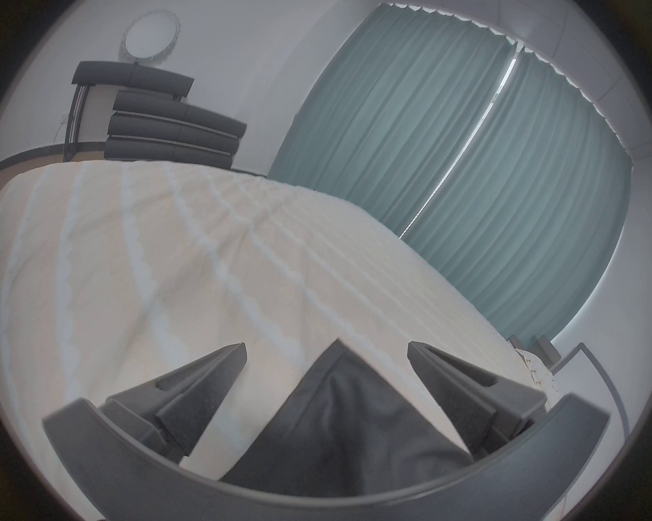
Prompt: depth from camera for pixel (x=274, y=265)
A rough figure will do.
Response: 213 mm

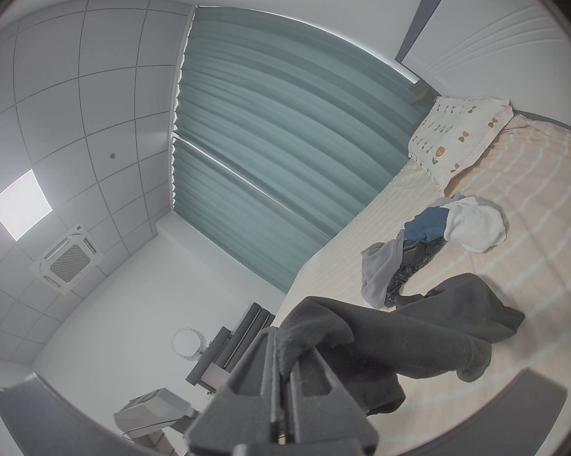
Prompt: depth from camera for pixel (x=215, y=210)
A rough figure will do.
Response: 2651 mm

